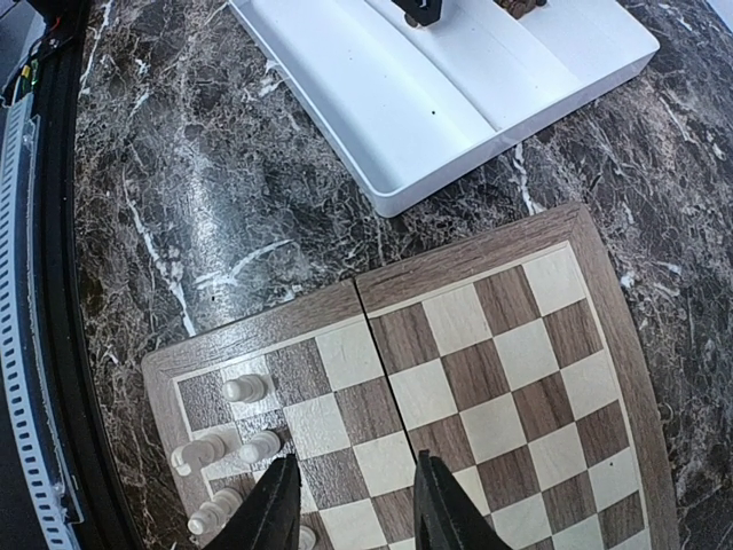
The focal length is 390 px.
(1) L/R offset to the white divided tray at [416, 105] from the tips? Reply in plain English.
Solution: Centering the tool tip on the white divided tray calls for a sideways translation of 4.0 cm right.
(2) L/R offset to the board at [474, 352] from the tips? Reply in plain English.
Solution: Centering the tool tip on the board calls for a sideways translation of 6.0 cm right.
(3) Forward distance along the gripper's axis, fingertips to the board? Reply in plain English.
Solution: Projected onto the approach axis, the distance from the fingertips to the board comes to 9.6 cm.
(4) How far away along the pointing direction is the white divided tray from the gripper fingertips? Reply in plain English.
Solution: The white divided tray lies ahead of the gripper tips, along the gripper axis, by 21.3 cm.
